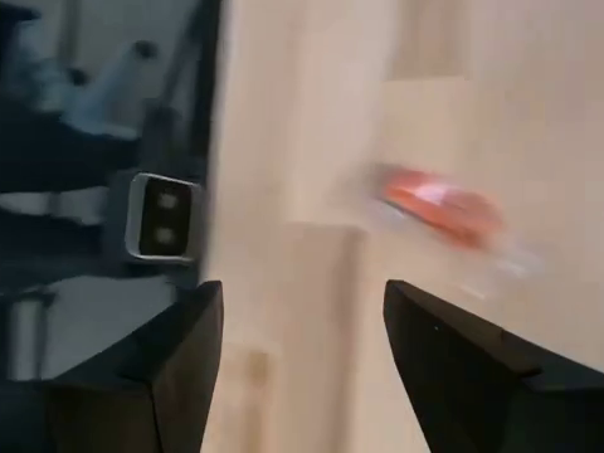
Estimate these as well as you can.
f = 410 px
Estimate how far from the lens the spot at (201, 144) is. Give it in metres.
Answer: 0.251 metres
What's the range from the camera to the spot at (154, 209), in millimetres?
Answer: 205 millimetres
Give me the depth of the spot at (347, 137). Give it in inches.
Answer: 8.3 inches
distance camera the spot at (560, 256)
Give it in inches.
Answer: 6.6 inches
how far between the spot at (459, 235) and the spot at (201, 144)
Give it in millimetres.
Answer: 157 millimetres
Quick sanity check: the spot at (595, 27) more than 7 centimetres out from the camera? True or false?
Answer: true
